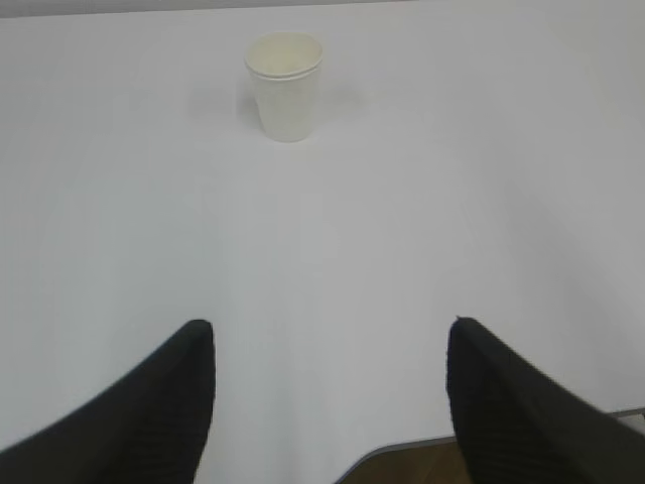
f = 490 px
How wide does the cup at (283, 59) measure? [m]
It measures about 0.058 m.
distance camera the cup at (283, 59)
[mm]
The camera is 494 mm from the cup at (283, 59).
